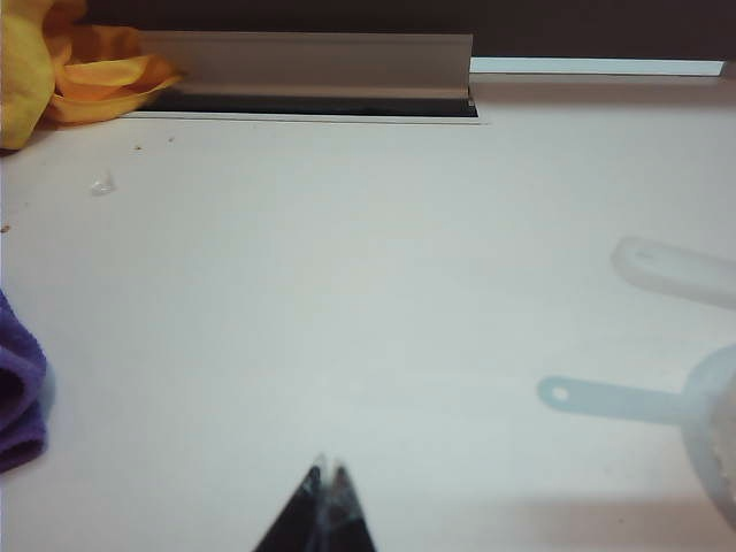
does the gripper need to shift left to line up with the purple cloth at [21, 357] yes
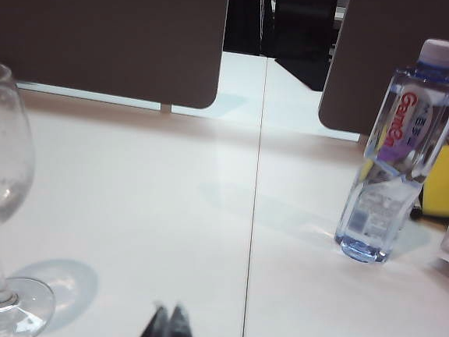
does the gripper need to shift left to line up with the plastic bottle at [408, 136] no
